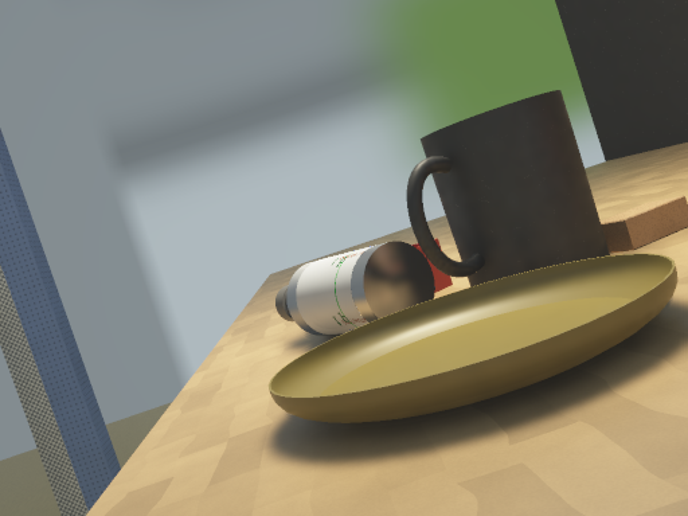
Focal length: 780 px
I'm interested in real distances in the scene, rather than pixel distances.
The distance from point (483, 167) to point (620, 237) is 116 mm.
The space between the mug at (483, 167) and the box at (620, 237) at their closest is 7 mm.
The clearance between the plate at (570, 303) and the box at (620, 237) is 122 mm.
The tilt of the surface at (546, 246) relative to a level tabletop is 89 degrees.
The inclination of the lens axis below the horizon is 3 degrees.
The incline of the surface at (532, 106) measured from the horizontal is 90 degrees.
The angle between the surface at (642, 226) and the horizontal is 90 degrees.
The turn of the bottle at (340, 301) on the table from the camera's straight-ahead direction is 32 degrees.
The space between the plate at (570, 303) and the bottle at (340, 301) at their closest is 53 mm.
